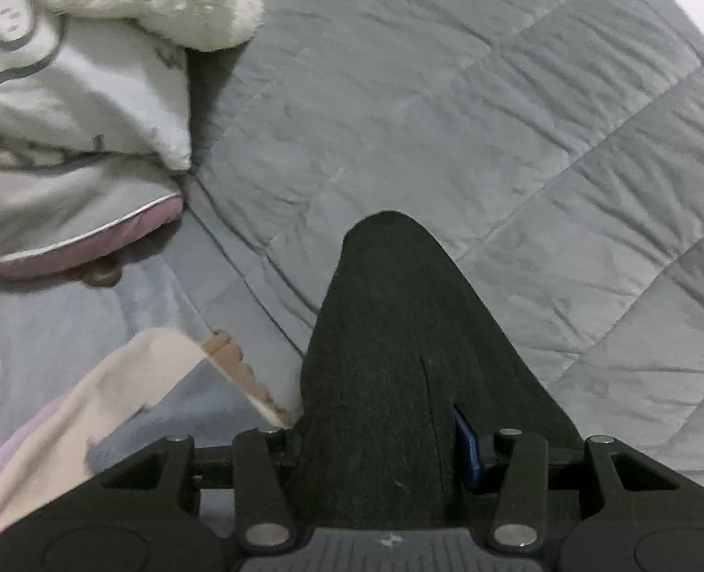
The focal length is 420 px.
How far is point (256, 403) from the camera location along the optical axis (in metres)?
0.28

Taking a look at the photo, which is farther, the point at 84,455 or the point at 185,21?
the point at 185,21

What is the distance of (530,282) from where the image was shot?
355 mm

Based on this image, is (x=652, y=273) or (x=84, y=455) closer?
(x=84, y=455)

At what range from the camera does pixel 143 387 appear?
24.3 cm

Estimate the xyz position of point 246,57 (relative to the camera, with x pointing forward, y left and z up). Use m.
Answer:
(0.431, 0.127, 0.266)

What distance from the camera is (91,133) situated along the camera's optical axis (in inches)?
12.17

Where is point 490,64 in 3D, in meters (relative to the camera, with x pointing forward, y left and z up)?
(0.364, -0.132, 0.222)

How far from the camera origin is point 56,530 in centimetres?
4.9

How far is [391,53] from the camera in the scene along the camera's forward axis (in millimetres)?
390

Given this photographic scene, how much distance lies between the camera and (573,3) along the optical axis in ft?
1.09

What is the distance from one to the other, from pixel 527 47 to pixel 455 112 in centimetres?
10.9

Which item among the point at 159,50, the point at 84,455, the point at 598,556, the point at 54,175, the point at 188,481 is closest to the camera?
the point at 598,556

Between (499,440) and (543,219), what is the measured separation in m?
0.31

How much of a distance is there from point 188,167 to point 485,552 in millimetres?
454

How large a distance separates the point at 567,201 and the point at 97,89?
0.43 metres

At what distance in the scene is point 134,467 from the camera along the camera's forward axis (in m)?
0.08

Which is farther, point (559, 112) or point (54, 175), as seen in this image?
point (559, 112)

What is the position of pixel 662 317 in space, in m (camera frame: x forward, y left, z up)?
(0.320, -0.291, -0.026)

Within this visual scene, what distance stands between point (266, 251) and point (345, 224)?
9.0 cm

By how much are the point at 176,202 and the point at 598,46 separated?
477 millimetres

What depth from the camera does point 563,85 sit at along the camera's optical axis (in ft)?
1.13

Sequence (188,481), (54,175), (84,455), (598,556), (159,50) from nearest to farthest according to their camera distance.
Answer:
(598,556) < (188,481) < (84,455) < (54,175) < (159,50)
